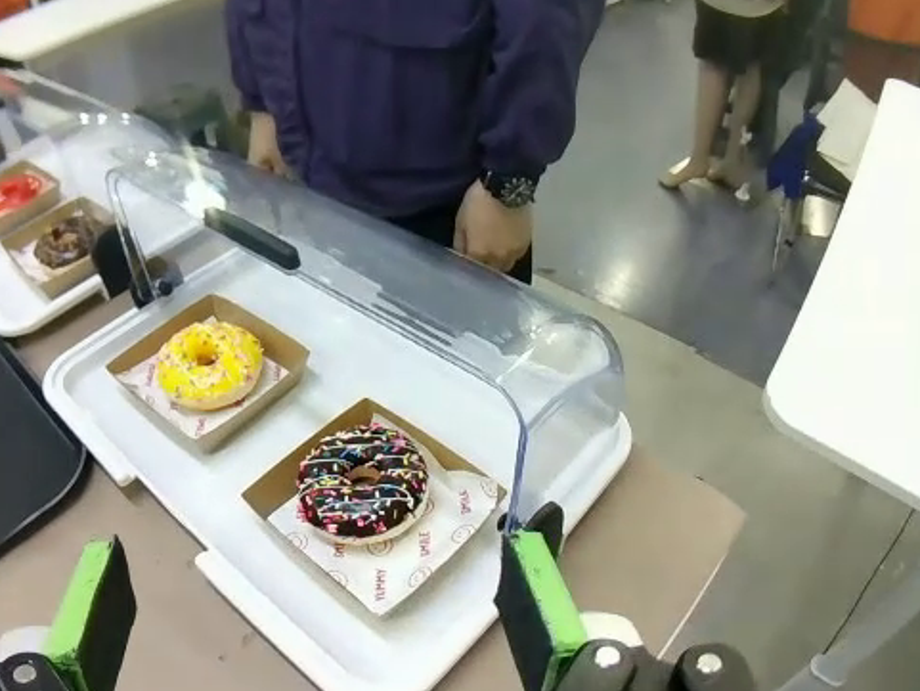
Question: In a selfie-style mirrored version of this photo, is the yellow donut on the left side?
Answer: no

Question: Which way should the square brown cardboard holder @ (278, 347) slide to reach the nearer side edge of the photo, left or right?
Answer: left

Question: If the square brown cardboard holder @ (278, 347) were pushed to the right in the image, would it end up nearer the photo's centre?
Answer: yes

